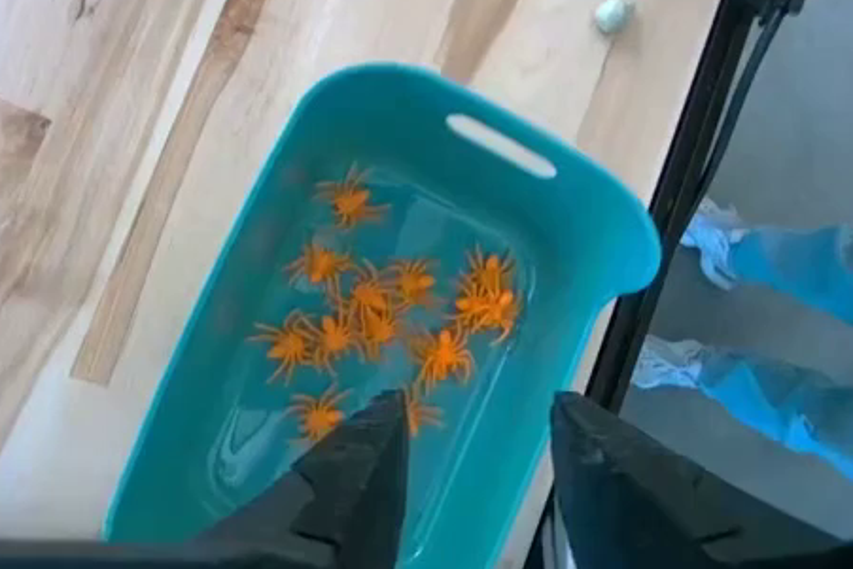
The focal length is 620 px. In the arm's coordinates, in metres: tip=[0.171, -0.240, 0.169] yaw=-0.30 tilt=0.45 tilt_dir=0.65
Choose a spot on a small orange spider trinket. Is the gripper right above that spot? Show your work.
Small orange spider trinket: pixel (439, 352)
Spot straight below the gripper: (349, 363)
Gap right in the image ≈ 0.041 m
Gap up in the image ≈ 0.004 m
Image right, in the arm's axes = (cos(yaw), sin(yaw)) = (cos(-0.30), sin(-0.30)) = (0.955, -0.296)
Image up, in the arm's axes = (-sin(yaw), cos(yaw)) = (0.296, 0.955)
Move = gap right · image right + gap up · image up = 0.041 · (0.955, -0.296) + 0.004 · (0.296, 0.955) = (0.040, -0.008) m
New position = tip + move = (0.171, -0.240) + (0.040, -0.008) = (0.211, -0.248) m
Length of the move = √(0.040² + (-0.008)²) = 0.041 m
Lined up (within 0.02 m)? 0.041 ≥ 0.02, so no
